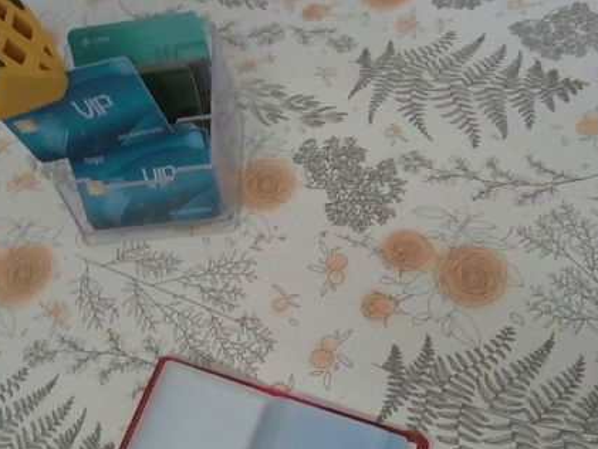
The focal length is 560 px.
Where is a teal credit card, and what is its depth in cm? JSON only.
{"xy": [162, 37], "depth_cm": 35.1}
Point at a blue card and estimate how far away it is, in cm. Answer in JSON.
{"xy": [108, 112], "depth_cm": 30.6}
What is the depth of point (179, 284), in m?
0.350
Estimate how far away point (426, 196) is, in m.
0.351
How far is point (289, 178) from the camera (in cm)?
37.2
